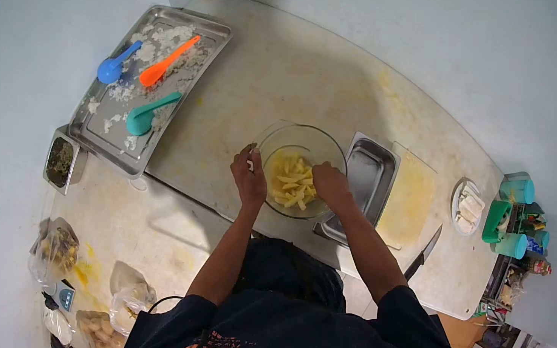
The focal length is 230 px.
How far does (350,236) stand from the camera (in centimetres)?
42.5

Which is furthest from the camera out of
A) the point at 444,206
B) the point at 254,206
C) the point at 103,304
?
the point at 444,206

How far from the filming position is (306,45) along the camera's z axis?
73.0 centimetres

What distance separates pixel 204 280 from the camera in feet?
1.15

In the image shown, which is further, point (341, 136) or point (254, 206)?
point (341, 136)

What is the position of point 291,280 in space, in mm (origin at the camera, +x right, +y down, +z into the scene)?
(29, 217, 439)

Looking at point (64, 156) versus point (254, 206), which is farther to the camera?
point (64, 156)

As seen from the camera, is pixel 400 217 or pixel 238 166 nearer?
pixel 238 166

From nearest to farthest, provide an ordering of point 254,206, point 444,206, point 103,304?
point 254,206
point 103,304
point 444,206

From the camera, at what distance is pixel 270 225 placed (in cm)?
63.7

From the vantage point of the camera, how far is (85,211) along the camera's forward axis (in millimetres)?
604

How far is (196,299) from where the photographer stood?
0.32m

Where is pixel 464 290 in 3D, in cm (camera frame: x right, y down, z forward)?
(86.0, 49.4, 70.3)

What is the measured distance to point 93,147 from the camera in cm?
60.8

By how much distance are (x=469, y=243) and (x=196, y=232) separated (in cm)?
110.2

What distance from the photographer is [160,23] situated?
2.202 ft

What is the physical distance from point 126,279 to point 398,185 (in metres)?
0.98

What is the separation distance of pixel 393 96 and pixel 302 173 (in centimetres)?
46.9

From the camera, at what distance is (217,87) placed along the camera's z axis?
69.5 cm

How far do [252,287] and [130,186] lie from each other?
50.9 centimetres

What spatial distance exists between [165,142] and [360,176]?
2.014 feet

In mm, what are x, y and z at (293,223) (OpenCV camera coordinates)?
(43, 146, 671)

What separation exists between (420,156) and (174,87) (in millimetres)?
886
